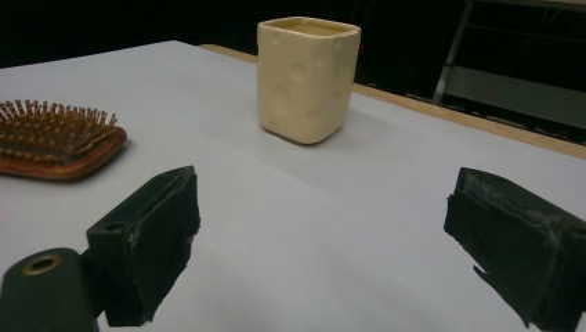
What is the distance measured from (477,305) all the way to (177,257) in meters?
0.181

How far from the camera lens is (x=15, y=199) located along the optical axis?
22.7cm

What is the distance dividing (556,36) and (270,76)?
5.605ft

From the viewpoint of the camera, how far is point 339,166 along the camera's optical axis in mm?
289

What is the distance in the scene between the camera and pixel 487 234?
0.080 m

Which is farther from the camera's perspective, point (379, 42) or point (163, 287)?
point (379, 42)

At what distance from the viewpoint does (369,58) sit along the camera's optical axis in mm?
1822

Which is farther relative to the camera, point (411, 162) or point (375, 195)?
point (411, 162)

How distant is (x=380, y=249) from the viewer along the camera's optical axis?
8.18 inches

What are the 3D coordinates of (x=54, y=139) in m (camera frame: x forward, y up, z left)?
(0.250, 0.022, 0.199)

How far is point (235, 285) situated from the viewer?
17.9 centimetres

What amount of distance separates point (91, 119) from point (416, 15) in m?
1.558

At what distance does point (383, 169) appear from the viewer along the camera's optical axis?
0.953 feet

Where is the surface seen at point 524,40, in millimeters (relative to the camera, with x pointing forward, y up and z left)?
(1411, 590, -1098)

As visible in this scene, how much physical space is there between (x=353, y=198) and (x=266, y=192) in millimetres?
73

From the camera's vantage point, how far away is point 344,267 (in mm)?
194

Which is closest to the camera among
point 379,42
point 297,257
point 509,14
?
point 297,257
